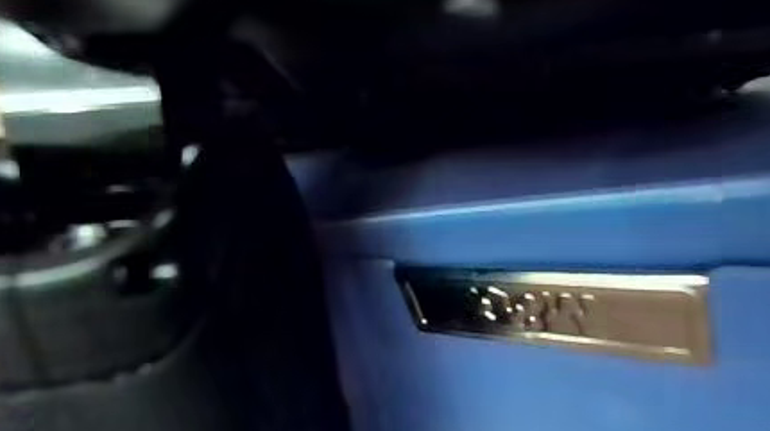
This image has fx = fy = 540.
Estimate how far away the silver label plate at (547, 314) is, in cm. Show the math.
Actual span ≈ 3.6 cm
Opposite edges: (410, 312), (707, 318)
Span in the image = √((707 − 410)² + (318 − 312)²) = 297 px
Depth = focal length × actual span / span in the image = 540 × 3.6 / 297 = 6.5 cm
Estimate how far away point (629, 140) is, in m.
0.064
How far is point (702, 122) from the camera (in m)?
0.062
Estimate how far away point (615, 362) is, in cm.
6.7
